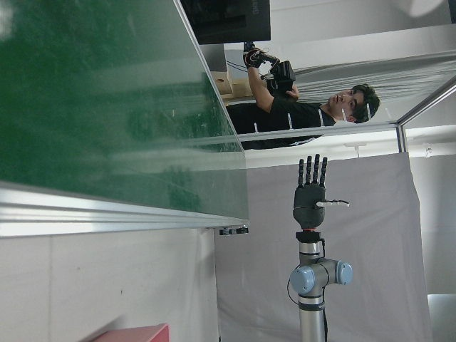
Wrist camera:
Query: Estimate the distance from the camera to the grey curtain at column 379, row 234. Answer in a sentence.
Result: Relative to the camera, the grey curtain at column 379, row 234 sits at a depth of 1490 mm.
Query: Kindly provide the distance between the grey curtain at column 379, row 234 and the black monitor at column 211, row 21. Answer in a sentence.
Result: Going straight from the grey curtain at column 379, row 234 to the black monitor at column 211, row 21 covers 1150 mm.
